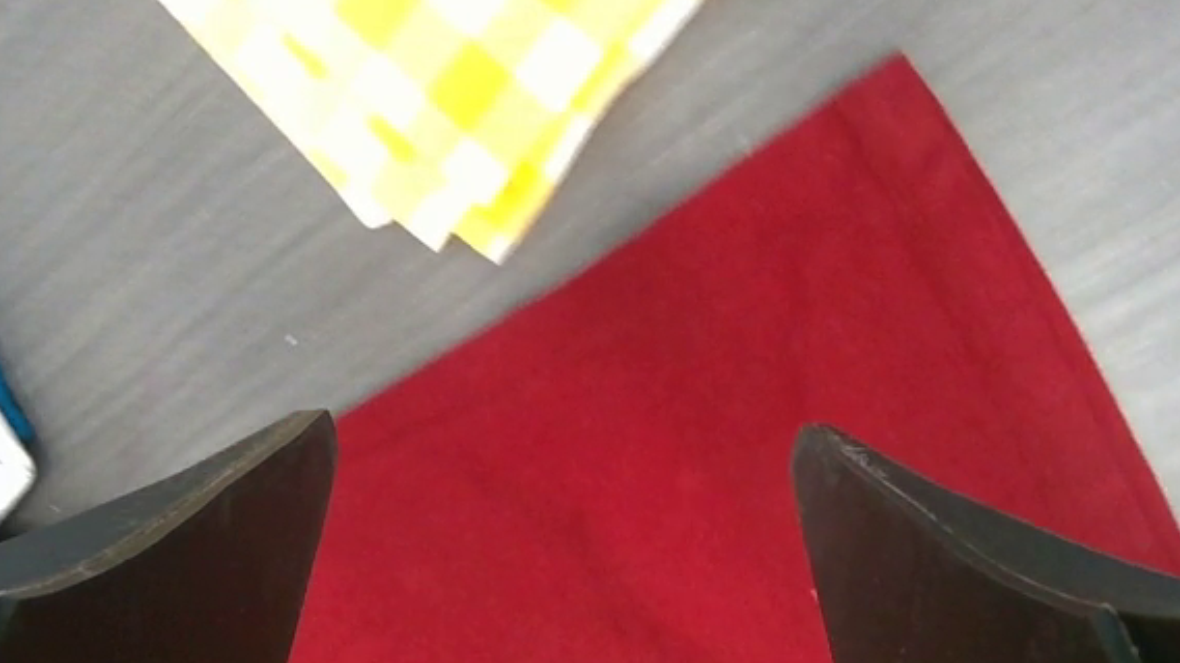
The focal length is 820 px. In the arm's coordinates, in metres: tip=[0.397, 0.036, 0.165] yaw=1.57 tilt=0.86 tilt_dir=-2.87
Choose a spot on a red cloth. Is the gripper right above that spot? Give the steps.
Red cloth: at (563, 635)
Spot straight below the gripper: (687, 373)
Offset right in the image ≈ -0.047 m
Offset up in the image ≈ -0.101 m
Image right, in the arm's axes = (cos(yaw), sin(yaw)) = (cos(1.57), sin(1.57)) = (0.001, 1.000)
Image up, in the arm's axes = (-sin(yaw), cos(yaw)) = (-1.000, 0.001)
Move = offset right × image right + offset up × image up = -0.047 × (0.001, 1.000) + (-0.101) × (-1.000, 0.001) = (0.101, -0.047) m
Goal = tip + move = (0.397, 0.036) + (0.101, -0.047) = (0.498, -0.011) m
Length of the move = √(0.101² + (-0.047)²) = 0.111 m
Lined up (within 0.02 m)? 0.111 ≥ 0.02, so no
